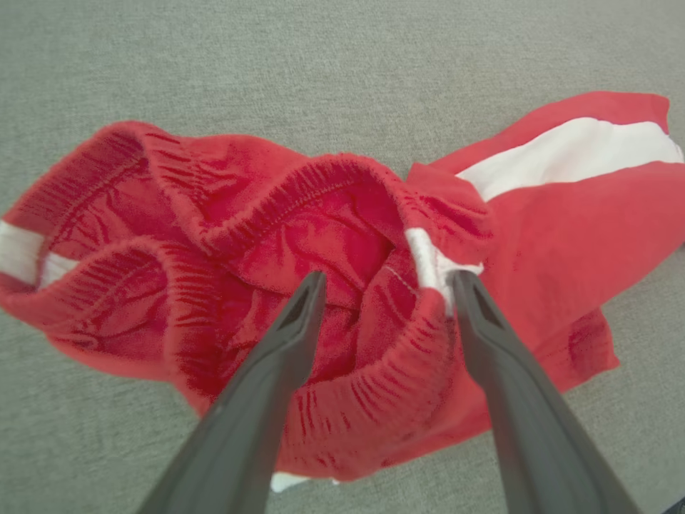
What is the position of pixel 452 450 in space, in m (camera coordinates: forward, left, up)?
(0.146, -0.049, -0.087)

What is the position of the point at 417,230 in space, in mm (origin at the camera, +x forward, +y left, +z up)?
(107, -24, 8)

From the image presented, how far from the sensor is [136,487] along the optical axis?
0.410 feet

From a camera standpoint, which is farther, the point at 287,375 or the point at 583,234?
the point at 583,234

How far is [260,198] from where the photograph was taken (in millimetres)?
118

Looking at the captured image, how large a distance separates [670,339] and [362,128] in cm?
22.7

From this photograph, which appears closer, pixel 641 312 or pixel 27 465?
pixel 27 465

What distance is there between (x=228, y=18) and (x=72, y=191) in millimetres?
143

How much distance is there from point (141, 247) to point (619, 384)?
0.236 metres

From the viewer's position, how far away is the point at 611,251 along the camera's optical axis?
137 mm

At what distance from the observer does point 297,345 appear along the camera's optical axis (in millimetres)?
85

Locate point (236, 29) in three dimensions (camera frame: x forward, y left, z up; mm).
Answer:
(204, 58, 127)

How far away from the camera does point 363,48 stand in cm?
21.5

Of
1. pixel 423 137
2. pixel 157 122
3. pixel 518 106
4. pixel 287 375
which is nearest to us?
pixel 287 375

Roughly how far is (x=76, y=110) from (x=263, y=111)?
0.082 m

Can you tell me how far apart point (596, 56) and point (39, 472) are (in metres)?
0.427

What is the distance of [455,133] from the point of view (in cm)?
19.9

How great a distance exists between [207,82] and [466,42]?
0.176m

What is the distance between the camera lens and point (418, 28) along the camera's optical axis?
9.24 inches

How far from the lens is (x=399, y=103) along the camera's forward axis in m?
0.200

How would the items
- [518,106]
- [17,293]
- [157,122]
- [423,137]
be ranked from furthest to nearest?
1. [518,106]
2. [423,137]
3. [157,122]
4. [17,293]

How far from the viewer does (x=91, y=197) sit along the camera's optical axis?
0.426 feet

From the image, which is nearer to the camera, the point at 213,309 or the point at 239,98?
the point at 213,309
